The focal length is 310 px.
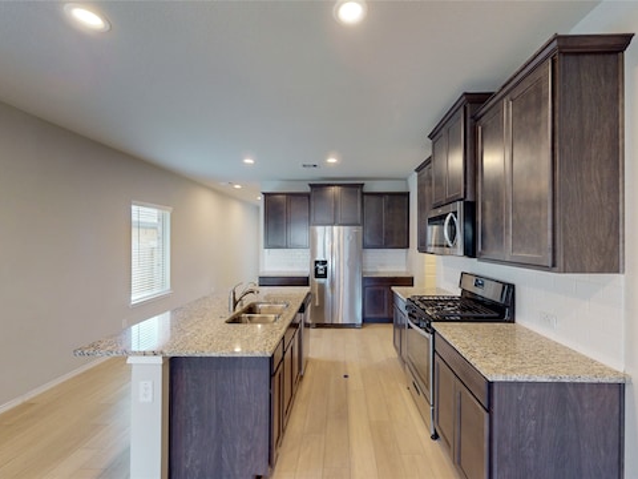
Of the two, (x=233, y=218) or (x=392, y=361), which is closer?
(x=392, y=361)

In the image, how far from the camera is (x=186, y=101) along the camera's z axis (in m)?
2.61

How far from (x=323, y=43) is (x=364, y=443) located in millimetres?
2721

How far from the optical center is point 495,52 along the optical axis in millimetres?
1858

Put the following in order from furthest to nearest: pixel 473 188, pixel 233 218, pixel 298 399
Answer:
pixel 233 218
pixel 298 399
pixel 473 188

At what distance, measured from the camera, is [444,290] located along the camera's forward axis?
3634 millimetres

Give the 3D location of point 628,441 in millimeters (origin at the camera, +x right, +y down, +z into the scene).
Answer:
(1412, 917, 1352)

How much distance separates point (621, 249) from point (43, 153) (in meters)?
4.59

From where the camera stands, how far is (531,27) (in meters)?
1.63

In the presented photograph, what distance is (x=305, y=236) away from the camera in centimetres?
589

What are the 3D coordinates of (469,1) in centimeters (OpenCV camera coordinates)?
(73, -113, 146)

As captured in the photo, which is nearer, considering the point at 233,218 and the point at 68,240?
the point at 68,240

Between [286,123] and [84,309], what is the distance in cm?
308

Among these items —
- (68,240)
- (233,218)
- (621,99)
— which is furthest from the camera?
(233,218)

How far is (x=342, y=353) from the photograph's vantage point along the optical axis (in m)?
4.20

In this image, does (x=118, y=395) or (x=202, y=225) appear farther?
(x=202, y=225)

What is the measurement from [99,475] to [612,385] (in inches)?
117

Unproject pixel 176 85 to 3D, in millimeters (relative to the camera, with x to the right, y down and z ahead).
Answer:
(-1035, -1125, 2351)

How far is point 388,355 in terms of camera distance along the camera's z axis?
405 centimetres

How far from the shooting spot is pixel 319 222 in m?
5.58

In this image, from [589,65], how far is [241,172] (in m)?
4.66

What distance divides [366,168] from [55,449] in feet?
14.7

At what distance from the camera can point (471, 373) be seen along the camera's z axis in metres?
1.63
